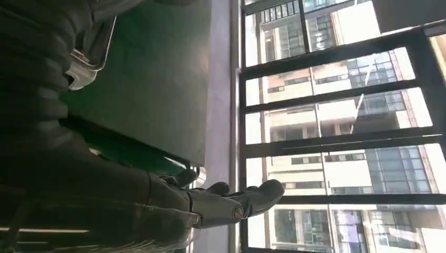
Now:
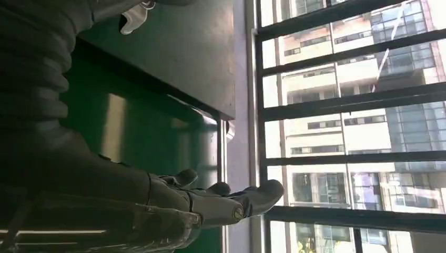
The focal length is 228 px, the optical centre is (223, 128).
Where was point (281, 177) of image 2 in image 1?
[265, 215]
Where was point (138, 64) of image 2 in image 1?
[95, 120]
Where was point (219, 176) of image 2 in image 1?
hidden
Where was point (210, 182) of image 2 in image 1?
hidden
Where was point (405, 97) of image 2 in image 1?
[382, 137]
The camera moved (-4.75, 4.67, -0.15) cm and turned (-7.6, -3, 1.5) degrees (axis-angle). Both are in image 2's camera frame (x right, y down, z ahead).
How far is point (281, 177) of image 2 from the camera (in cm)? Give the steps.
Match in image 1: (265, 215)
Lens distortion: small
Corrected for the turn = (265, 215) rotated by (7.6, 3, -1.5) degrees = (277, 181)
Disparity in x = 277 - 281 = -4 px, too small to triangulate
Depth ≈ 247.7 cm
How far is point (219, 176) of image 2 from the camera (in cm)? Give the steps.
Match in image 1: hidden, so can't triangulate
Depth ≈ 61.6 cm
